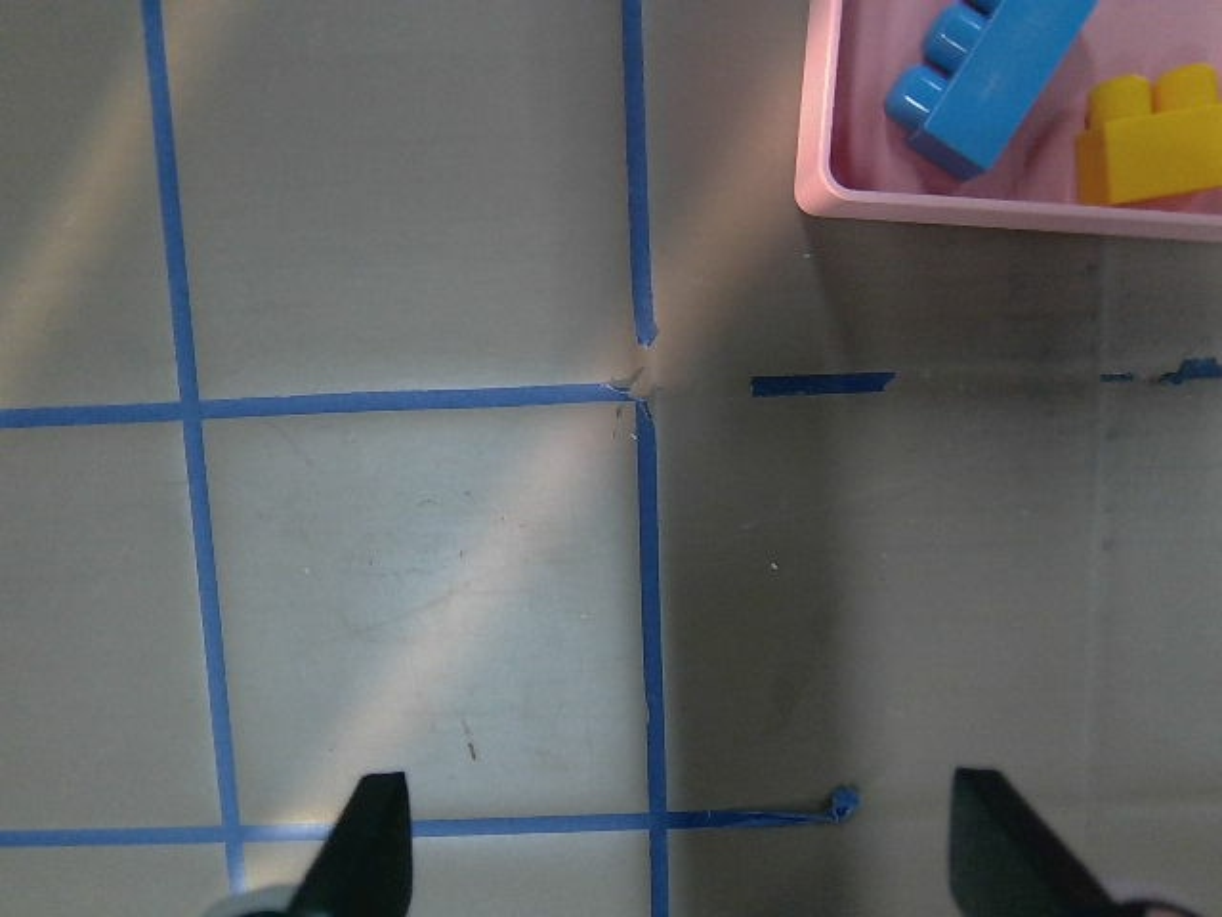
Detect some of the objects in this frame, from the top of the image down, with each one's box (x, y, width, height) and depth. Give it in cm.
1. blue toy block: [884, 0, 214, 180], 40.9 cm
2. pink plastic bin: [796, 0, 426, 241], 44.7 cm
3. yellow toy block: [1077, 63, 145, 141], 41.8 cm

